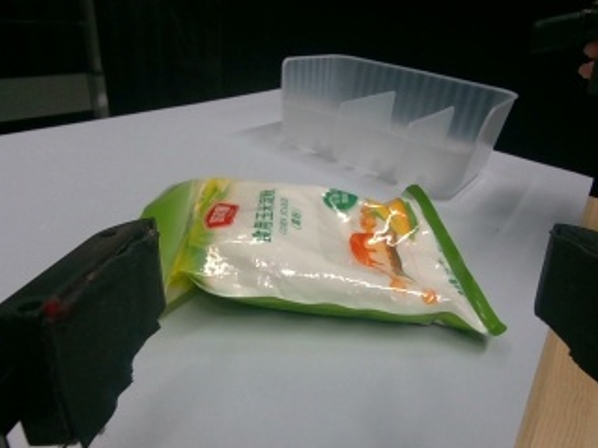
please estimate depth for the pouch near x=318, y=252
The pouch near x=318, y=252 sits about 24.4cm away.
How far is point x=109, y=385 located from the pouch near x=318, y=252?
Roughly 18.0cm in a straight line.
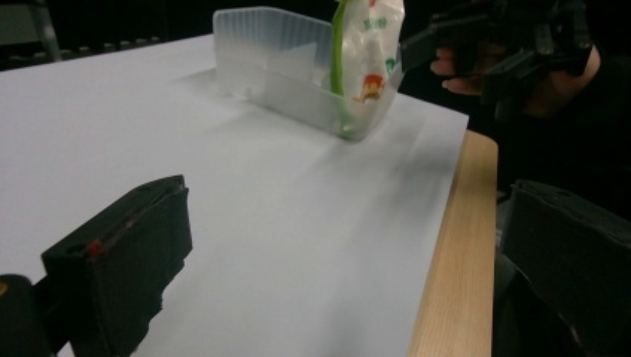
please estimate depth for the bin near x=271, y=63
The bin near x=271, y=63 sits about 39.2cm away.
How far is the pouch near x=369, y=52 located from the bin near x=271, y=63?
Roughly 11.8cm in a straight line.
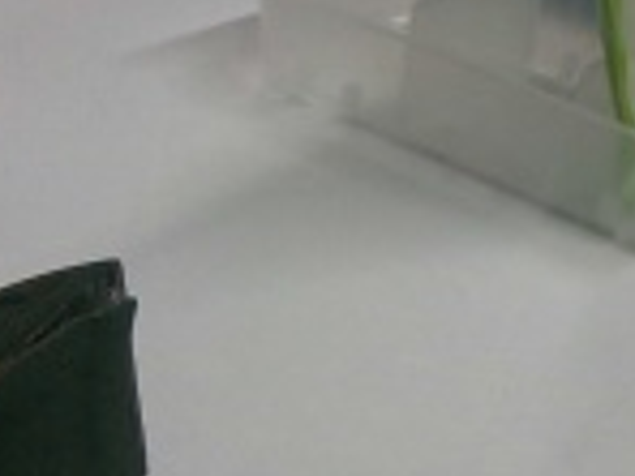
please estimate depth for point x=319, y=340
Point x=319, y=340 sits about 30.2cm away.
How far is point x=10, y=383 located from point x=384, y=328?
Roughly 24.3cm in a straight line.
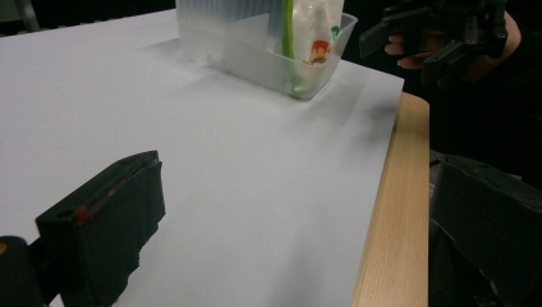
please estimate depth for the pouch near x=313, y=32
The pouch near x=313, y=32 sits about 34.5cm away.
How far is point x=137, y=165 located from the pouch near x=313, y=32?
Roughly 32.1cm in a straight line.
